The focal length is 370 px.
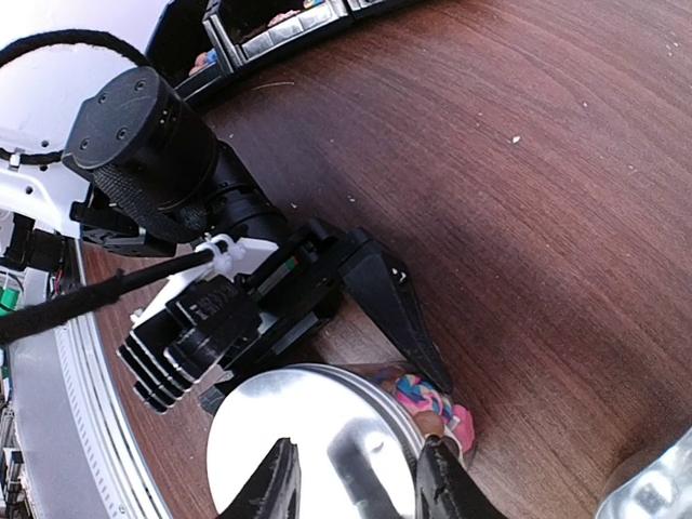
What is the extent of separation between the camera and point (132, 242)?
0.215 metres

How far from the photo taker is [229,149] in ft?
0.734

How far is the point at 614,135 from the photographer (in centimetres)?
17.0

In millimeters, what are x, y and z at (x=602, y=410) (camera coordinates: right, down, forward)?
(127, 77, 144)

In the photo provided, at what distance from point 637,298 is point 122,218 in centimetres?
31.1

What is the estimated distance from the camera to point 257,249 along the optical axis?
15.8 centimetres

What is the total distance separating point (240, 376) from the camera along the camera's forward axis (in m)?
0.188

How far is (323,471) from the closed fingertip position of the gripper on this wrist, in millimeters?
19

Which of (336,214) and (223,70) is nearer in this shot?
(336,214)

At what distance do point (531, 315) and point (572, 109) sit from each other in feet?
0.425

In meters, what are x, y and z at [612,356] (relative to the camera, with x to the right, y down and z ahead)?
(0.132, 0.050, 0.149)

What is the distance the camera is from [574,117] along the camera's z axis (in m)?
0.185

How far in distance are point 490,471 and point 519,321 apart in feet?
0.271

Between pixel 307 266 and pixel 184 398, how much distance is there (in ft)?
0.664

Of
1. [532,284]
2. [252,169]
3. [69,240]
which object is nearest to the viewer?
[532,284]

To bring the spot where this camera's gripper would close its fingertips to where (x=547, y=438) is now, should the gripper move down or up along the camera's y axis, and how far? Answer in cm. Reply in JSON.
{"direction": "down", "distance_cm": 3.8}

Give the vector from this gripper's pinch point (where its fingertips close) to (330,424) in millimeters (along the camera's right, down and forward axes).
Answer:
(-8, -3, 12)

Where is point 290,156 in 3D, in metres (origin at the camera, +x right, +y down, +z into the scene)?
(-0.048, -0.080, 0.280)

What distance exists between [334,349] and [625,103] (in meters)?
0.242

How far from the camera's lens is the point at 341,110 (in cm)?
26.8

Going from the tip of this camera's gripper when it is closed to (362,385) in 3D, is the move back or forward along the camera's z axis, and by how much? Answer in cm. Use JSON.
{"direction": "forward", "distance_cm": 1.7}

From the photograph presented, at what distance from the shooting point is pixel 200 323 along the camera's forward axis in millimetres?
98

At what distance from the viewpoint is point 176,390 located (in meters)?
0.092

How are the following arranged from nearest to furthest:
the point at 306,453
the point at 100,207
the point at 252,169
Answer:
1. the point at 306,453
2. the point at 100,207
3. the point at 252,169

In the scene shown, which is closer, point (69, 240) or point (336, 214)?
point (336, 214)

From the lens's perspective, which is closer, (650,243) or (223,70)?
(650,243)

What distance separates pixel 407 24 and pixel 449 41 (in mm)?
48
